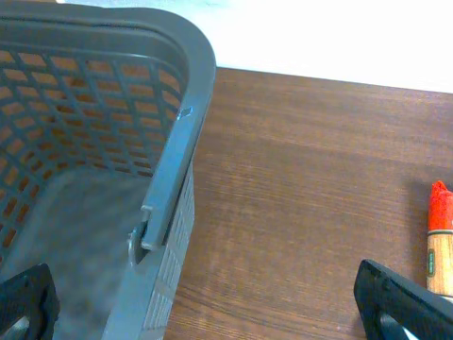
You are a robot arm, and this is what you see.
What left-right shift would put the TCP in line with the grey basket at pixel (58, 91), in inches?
Left 6.4 in.

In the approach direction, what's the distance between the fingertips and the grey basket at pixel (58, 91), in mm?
269 mm.

